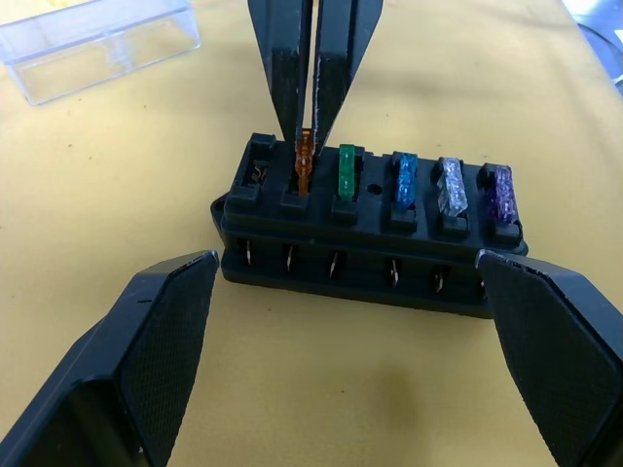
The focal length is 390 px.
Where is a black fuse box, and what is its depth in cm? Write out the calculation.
Pixel: (364, 250)
Endpoints: (214, 202), (527, 246)
Size in the image = sqrt((527 - 214)^2 + (246 - 202)^2) = 316 px
Physical size: about 10.4 cm
Distance = focal length * physical size / size in the image = 390 * 10.4 / 316 = 12.8 cm
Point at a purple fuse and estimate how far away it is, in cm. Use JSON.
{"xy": [500, 195], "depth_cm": 11.6}
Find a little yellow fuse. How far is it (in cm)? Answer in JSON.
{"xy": [347, 150], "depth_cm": 12.4}
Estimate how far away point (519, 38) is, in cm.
23.2
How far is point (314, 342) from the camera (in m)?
0.12
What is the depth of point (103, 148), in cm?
16.8
